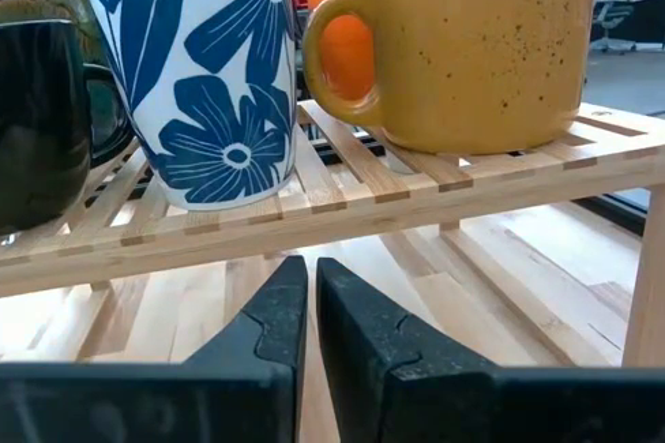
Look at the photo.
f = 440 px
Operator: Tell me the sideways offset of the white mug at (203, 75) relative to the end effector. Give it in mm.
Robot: 36 mm to the left
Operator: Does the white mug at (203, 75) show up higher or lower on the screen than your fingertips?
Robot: higher
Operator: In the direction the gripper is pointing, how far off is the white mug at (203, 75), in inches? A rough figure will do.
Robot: 3 in
